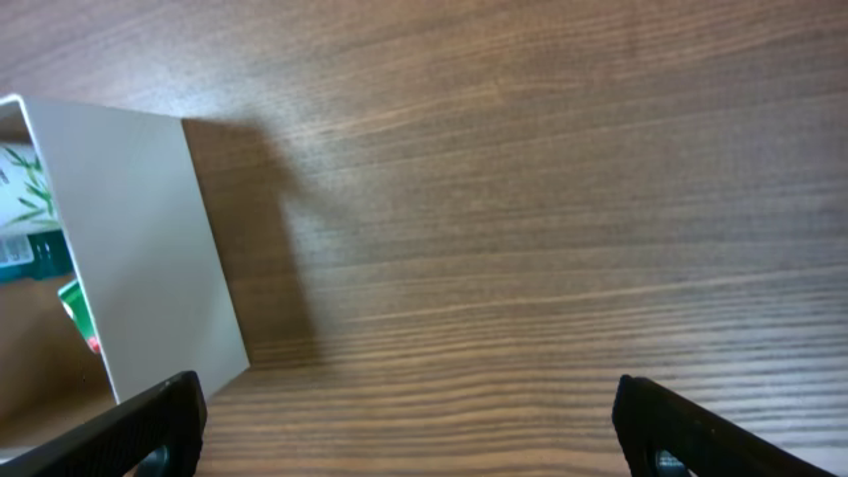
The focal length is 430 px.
left or right the bottle near (33, 253) = Left
camera range to the bottle near (33, 253) = 29.1 centimetres
